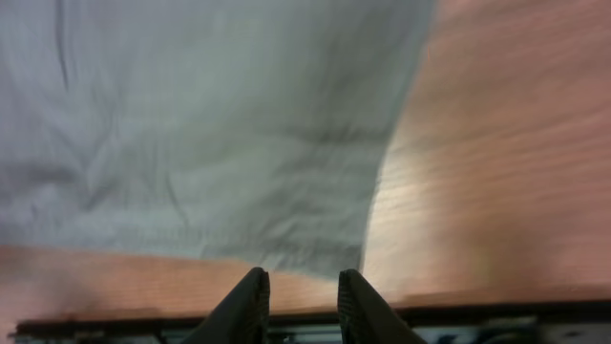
Prompt: How should the jaws travel relative to themselves to get to the grey cloth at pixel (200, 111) (inches)? Leave out the unit. Count left and down and forward as positive.
Response: +3.2, -0.5, +6.7

